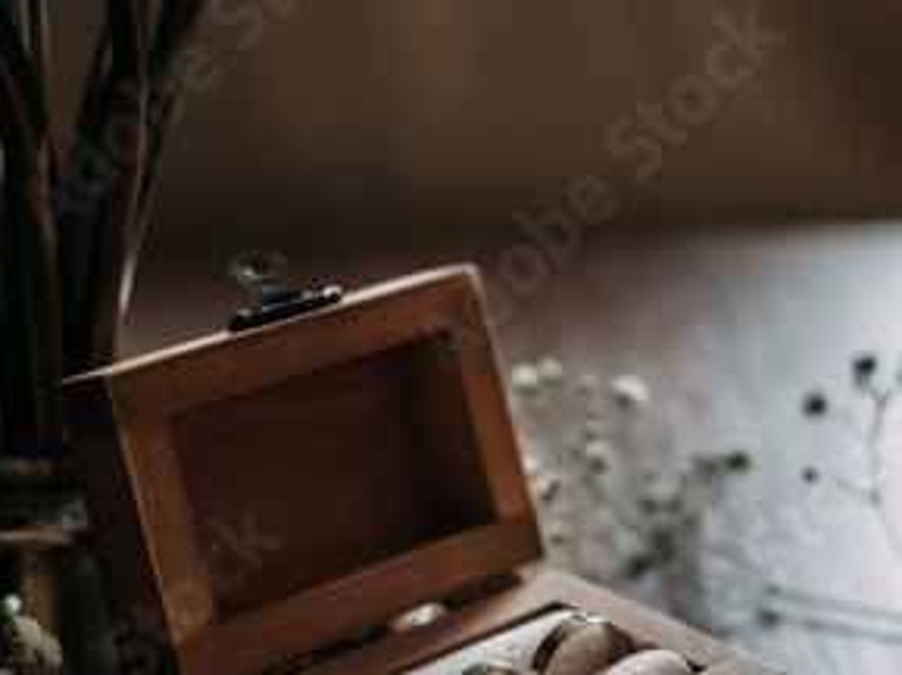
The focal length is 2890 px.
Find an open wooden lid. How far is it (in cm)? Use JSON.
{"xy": [301, 479], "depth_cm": 61.9}
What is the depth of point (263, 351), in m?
0.59
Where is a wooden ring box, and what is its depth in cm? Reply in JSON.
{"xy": [344, 554], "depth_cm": 62.3}
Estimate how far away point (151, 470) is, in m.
0.57
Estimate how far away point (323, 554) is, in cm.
62.0
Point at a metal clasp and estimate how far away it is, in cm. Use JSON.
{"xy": [273, 292], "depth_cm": 60.7}
